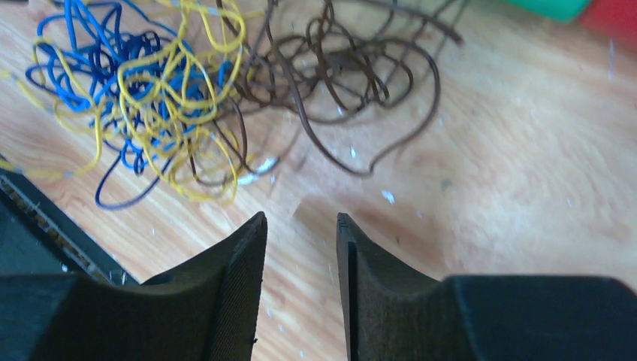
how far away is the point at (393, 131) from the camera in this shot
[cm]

14.8

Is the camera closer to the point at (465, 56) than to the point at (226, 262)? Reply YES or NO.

NO

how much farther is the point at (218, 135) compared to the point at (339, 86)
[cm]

2.6

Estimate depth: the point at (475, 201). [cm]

13.8

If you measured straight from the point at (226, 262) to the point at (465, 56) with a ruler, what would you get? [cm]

12.5

